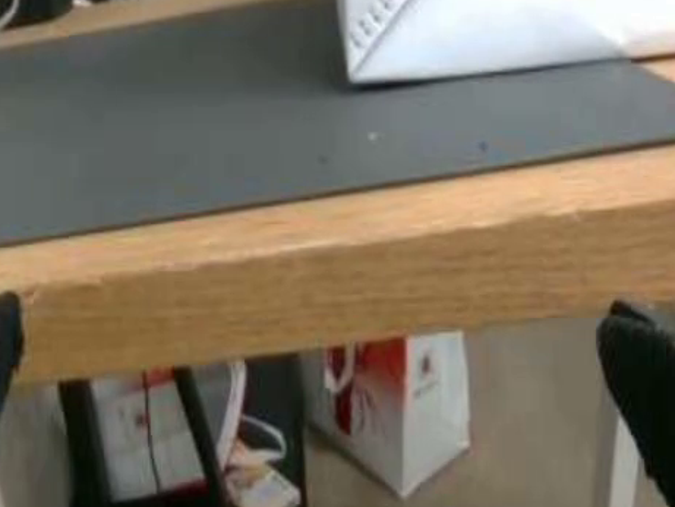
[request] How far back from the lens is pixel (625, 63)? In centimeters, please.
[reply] The camera is 28.0 cm from pixel (625, 63).
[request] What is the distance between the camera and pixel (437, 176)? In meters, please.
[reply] That's 0.207 m.
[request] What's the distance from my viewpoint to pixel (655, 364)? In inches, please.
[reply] The camera is 4.4 in from pixel (655, 364).
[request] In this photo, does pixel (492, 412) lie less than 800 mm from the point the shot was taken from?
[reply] no
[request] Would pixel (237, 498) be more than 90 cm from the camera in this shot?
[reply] yes
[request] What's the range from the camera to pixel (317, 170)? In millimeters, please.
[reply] Approximately 222 mm.
